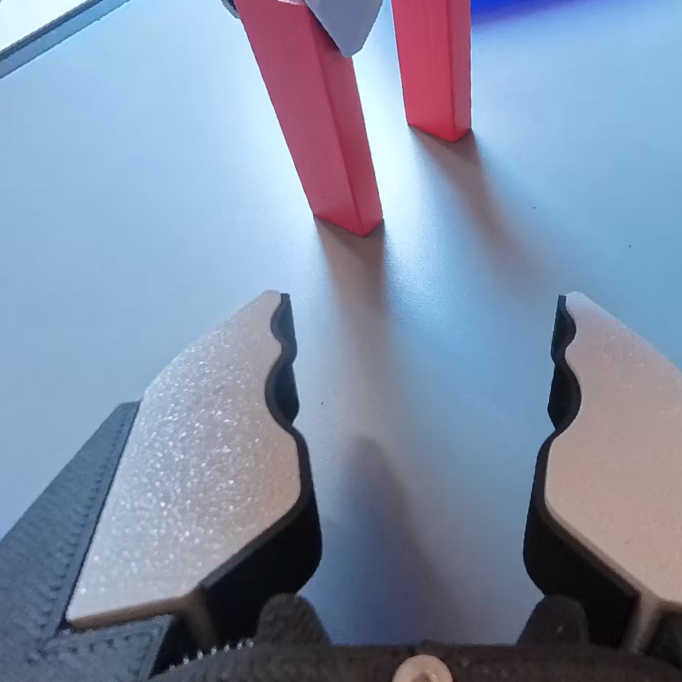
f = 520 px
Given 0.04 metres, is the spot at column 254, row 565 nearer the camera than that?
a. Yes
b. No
b

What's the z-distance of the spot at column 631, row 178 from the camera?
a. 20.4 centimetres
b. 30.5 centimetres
a

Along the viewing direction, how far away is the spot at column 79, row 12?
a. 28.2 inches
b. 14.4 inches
b

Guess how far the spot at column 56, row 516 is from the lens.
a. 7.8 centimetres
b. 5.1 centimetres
a

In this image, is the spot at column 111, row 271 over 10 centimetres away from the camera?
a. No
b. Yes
b

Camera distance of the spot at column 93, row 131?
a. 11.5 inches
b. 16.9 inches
a

